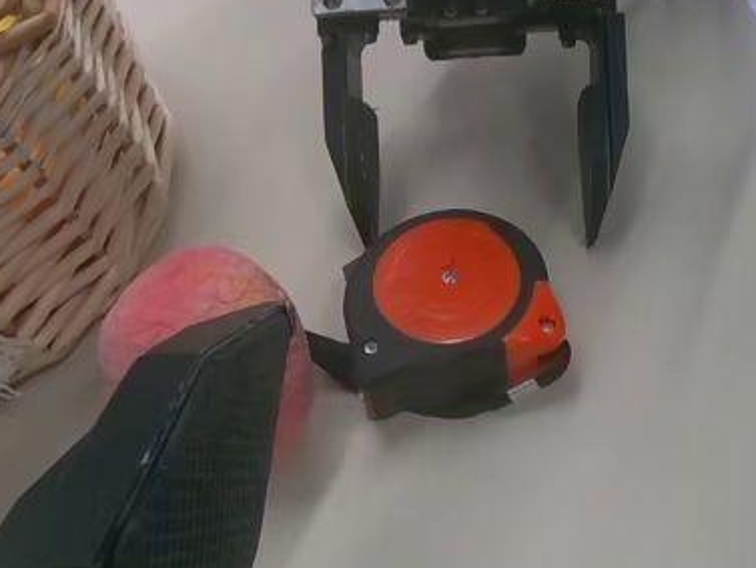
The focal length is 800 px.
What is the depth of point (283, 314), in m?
0.102
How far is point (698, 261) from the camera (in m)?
0.274
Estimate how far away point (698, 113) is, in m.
0.318
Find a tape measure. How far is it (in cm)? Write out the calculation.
Pixel: (454, 316)
Opposite edges: (398, 226), (468, 417)
Apparent size = √((468 − 398)² + (417 − 226)²) = 203 px
True size ≈ 6.3 cm
Depth = focal length × true size / apparent size = 800 × 6.3 / 203 = 24.8 cm
